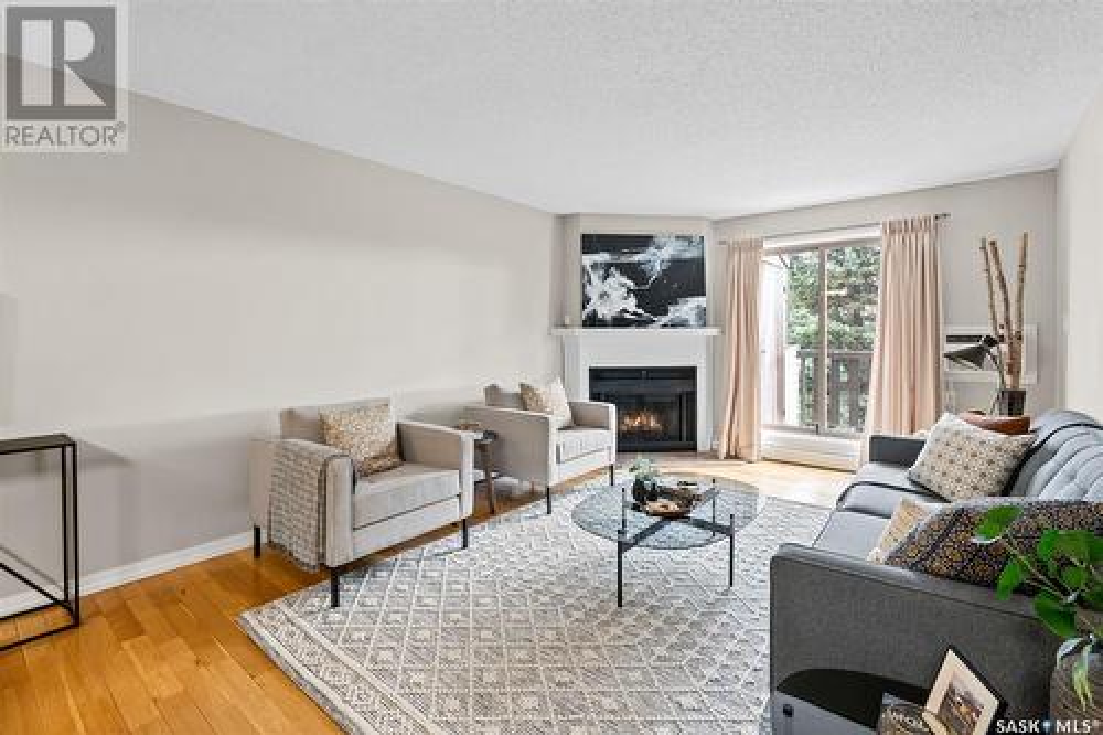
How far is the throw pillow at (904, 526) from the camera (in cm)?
168.4
